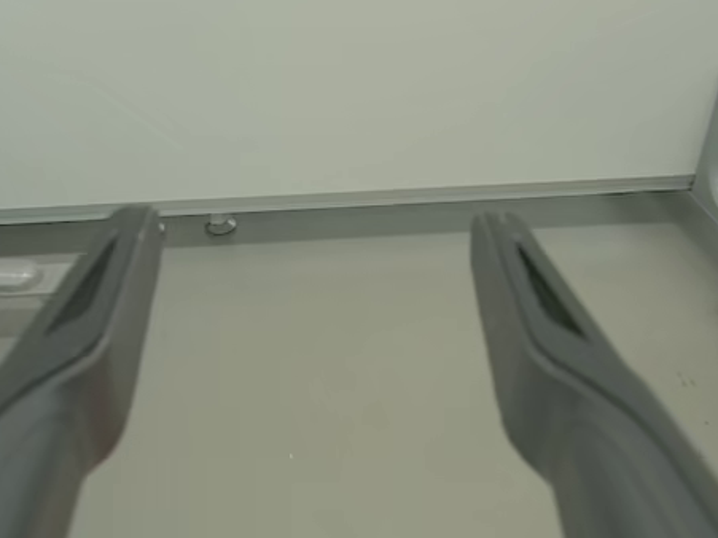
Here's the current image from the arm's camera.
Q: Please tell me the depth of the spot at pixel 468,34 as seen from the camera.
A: 798 mm.
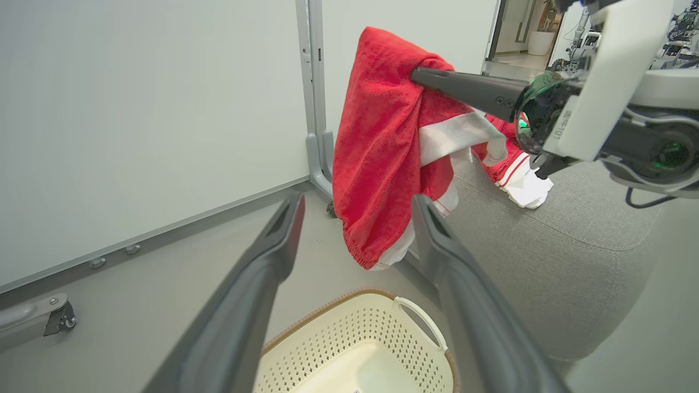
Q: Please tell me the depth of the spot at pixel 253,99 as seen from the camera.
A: 745 mm.
